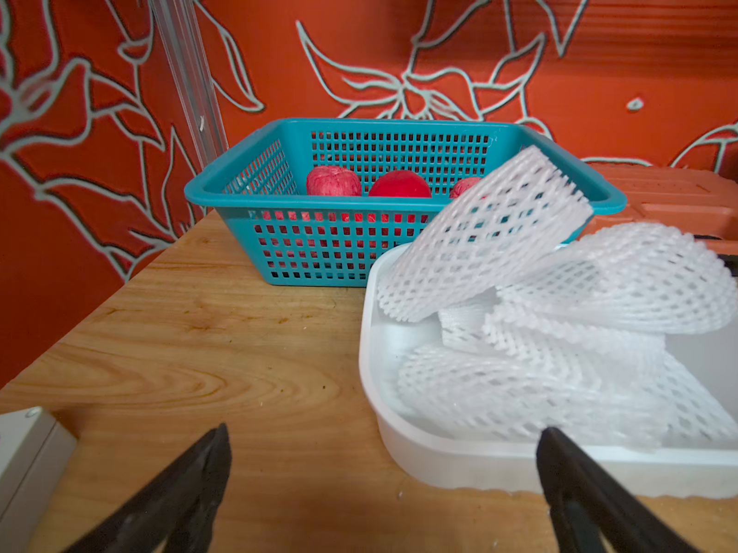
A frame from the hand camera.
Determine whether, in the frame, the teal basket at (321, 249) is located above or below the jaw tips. Above
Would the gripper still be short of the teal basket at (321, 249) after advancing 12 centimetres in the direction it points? Yep
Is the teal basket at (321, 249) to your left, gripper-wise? Yep
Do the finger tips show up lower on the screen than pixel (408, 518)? Nope
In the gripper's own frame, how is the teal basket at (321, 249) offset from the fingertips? 5.6 centimetres left, 2.2 centimetres down and 18.8 centimetres forward
